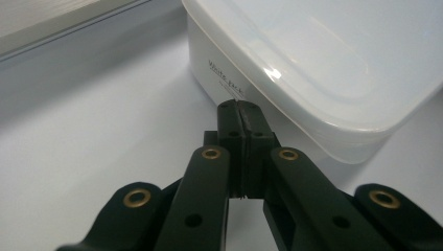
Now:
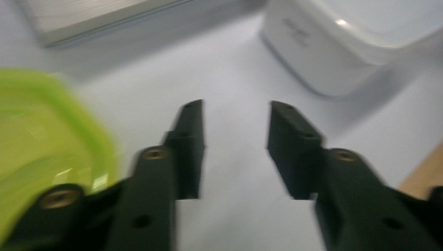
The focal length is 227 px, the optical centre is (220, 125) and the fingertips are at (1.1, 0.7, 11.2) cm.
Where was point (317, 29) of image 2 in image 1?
[249, 86]
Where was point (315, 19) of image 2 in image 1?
[245, 75]
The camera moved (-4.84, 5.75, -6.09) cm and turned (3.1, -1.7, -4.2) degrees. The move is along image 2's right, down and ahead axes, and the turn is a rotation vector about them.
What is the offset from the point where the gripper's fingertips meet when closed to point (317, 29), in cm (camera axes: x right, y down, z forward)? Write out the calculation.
Same point in image 1: (249, 86)
Lens distortion: small
Corrected for the turn = (249, 86) rotated by (-3.1, 1.7, 4.2) degrees = (258, 101)
Shift in y = 101 − 29 = 72 px
Pixels from centre = 101 − 125 = -24 px
Depth = (focal length × move down − pixels from centre × move ahead) ÷ shift = (227 × 5.75 − (-24) × (-6.09)) ÷ 72 = (1305.25 − 146.16) ÷ 72 = 1159.09 ÷ 72 = 16.1 cm
Right of the camera = (x − centre x) × depth ÷ focal length = (317 − 220) × 16.1 ÷ 227 = 6.9 cm
Down from the camera = (y − centre y) × depth ÷ focal length = (29 − 125) × 16.1 ÷ 227 = -6.8 cm
Offset = (right, down, depth) − fingertips = (6.9, -6.8, 16.1) − (1.1, 0.7, 11.2) = (5.8, -7.5, 4.9) cm
Would closing now pinch that exact spot? no
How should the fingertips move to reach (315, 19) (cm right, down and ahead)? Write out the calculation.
Same point in image 1: (245, 75)
Lens distortion: small
Corrected for the turn = (245, 75) rotated by (-3.1, 1.7, 4.2) degrees = (255, 90)
Shift in y = 90 − 19 = 71 px
Pixels from centre = 90 − 125 = -35 px
Depth = (focal length × move down − pixels from centre × move ahead) ÷ shift = (227 × 5.75 − (-35) × (-6.09)) ÷ 71 = (1305.25 − 213.15) ÷ 71 = 1092.1 ÷ 71 = 15.4 cm
Right of the camera = (x − centre x) × depth ÷ focal length = (315 − 220) × 15.4 ÷ 227 = 6.4 cm
Down from the camera = (y − centre y) × depth ÷ focal length = (19 − 125) × 15.4 ÷ 227 = -7.2 cm
Offset = (right, down, depth) − fingertips = (6.4, -7.2, 15.4) − (1.1, 0.7, 11.2) = (5.3, -7.9, 4.2) cm
Would closing now pinch that exact spot? no
